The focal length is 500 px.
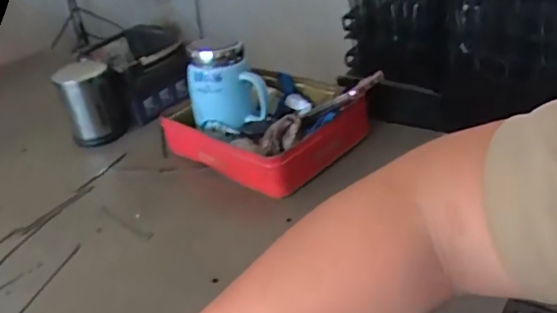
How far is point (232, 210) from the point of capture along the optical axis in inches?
22.81

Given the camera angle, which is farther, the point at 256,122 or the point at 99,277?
the point at 256,122

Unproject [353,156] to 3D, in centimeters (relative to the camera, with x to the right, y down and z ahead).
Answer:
(10.6, 0.1, 70.9)

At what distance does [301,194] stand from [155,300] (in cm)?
22.5

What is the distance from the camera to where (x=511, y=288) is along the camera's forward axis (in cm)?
26.4

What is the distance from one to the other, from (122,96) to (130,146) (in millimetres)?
76

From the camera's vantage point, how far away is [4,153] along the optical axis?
0.801 metres

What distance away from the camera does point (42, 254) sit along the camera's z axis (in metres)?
0.557

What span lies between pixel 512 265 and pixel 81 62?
713 millimetres

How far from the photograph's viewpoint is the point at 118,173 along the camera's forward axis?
2.379 feet

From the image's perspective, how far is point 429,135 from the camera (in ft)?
2.323

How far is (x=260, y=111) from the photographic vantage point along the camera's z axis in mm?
677

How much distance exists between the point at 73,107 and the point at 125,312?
1.261 feet

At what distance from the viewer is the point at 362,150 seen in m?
0.709

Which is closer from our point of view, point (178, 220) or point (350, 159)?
point (178, 220)

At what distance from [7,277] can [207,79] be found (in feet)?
1.062

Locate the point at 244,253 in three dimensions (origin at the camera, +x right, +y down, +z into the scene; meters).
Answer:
(-0.036, 0.102, 0.529)

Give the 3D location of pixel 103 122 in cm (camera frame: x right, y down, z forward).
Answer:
(-25.9, -5.1, 74.5)

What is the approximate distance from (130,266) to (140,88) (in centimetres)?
33.3

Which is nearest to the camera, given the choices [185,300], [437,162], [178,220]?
[437,162]

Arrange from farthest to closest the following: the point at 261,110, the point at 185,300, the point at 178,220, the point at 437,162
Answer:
the point at 261,110 > the point at 178,220 > the point at 185,300 > the point at 437,162

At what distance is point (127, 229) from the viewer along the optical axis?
58.3cm

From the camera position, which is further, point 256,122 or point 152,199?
point 256,122
